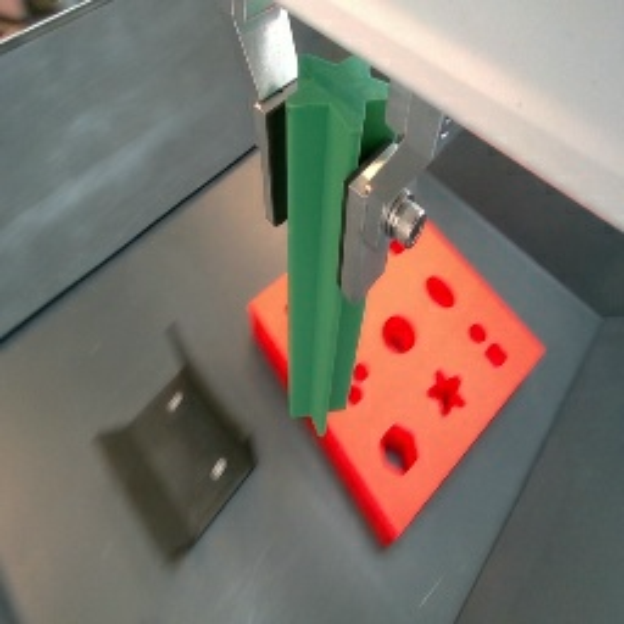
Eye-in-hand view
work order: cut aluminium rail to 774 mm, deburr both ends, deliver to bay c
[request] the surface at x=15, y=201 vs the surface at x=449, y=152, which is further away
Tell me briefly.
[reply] the surface at x=449, y=152
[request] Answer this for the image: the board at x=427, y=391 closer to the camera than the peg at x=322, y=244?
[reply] no
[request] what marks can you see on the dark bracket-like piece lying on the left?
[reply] it has two small, light-looking slots in it.
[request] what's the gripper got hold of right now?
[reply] it's holding a long green piece with a star-shaped cross-section.
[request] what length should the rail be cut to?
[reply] the rail should be cut to 774 mm.
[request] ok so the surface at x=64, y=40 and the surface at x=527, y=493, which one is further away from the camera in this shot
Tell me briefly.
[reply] The surface at x=64, y=40 is the farther one.
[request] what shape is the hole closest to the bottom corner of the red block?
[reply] a hexagon
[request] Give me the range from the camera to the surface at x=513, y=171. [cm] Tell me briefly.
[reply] It's 50 cm away.
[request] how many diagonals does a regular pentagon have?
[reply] a regular pentagon has five diagonals.
